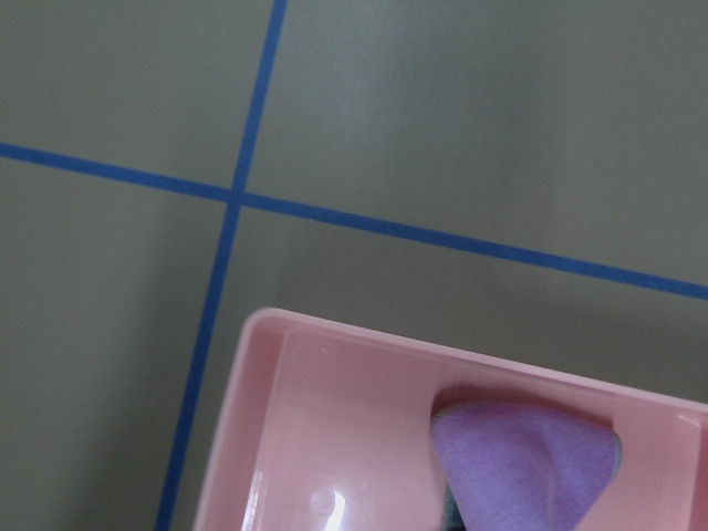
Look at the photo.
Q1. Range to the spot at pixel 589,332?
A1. Approx. 37 centimeters.

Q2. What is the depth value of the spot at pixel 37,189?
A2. Approx. 37 centimeters.

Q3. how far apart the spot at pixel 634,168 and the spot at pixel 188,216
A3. Approx. 33 centimeters.

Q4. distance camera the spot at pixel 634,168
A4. Approx. 38 centimeters.

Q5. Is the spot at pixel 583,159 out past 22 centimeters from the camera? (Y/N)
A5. Y.

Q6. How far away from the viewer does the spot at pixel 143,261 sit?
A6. Approx. 37 centimeters.

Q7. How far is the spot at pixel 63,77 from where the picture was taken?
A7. Approx. 38 centimeters.

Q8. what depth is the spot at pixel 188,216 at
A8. Approx. 37 centimeters.

